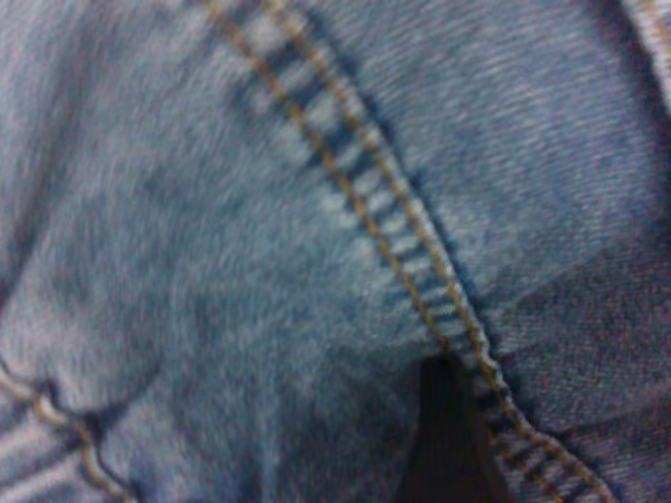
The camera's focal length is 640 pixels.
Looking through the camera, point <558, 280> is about 11.6 cm away.
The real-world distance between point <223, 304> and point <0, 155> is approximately 4.9 cm.
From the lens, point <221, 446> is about 12.8 cm away.
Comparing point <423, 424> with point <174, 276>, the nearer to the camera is point <423, 424>.
